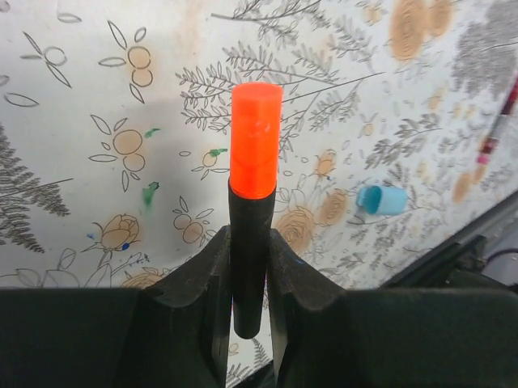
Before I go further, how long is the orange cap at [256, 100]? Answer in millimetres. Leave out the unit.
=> 37
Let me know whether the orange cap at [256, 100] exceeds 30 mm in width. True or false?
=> False.
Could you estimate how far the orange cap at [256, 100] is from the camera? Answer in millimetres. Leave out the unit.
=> 92
